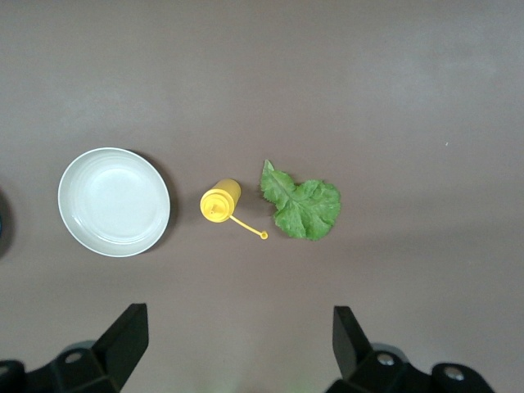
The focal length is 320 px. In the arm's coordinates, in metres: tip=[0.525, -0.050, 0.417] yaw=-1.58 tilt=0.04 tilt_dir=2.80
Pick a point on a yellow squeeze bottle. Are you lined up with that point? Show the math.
Yellow squeeze bottle: at (219, 201)
Where the gripper would land: (258, 194)
Gap right in the picture: about -0.050 m
Gap up in the picture: about 0.015 m (as if seen from straight overhead; perspective puts the point's pixel below the landing spot)
Picture right, in the arm's axes = (cos(yaw), sin(yaw)) = (cos(-1.58), sin(-1.58)) = (-0.009, -1.000)
Picture up, in the arm's axes = (-sin(yaw), cos(yaw)) = (1.000, -0.009)
Move = gap right * picture right + gap up * picture up = -0.050 * (-0.009, -1.000) + 0.015 * (1.000, -0.009) = (0.015, 0.050) m
Goal = tip + move = (0.525, -0.050) + (0.015, 0.050) = (0.540, 0.000) m
Length of the move = sqrt(0.015^2 + 0.050^2) = 0.052 m
Lined up (within 0.02 m)? 0.052 >= 0.02, so no
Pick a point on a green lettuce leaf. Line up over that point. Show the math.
Green lettuce leaf: at (308, 206)
Where the gripper would land: (258, 194)
Gap right in the picture: about 0.087 m
Gap up in the picture: about -0.021 m
Picture right, in the arm's axes = (cos(yaw), sin(yaw)) = (cos(-1.58), sin(-1.58)) = (-0.009, -1.000)
Picture up, in the arm's axes = (-sin(yaw), cos(yaw)) = (1.000, -0.009)
Move = gap right * picture right + gap up * picture up = 0.087 * (-0.009, -1.000) + (-0.021) * (1.000, -0.009) = (-0.022, -0.087) m
Goal = tip + move = (0.525, -0.050) + (-0.022, -0.087) = (0.503, -0.137) m
Length of the move = sqrt((-0.022)^2 + (-0.087)^2) = 0.090 m
Lined up to begin with (within 0.02 m)? 0.090 >= 0.02, so no
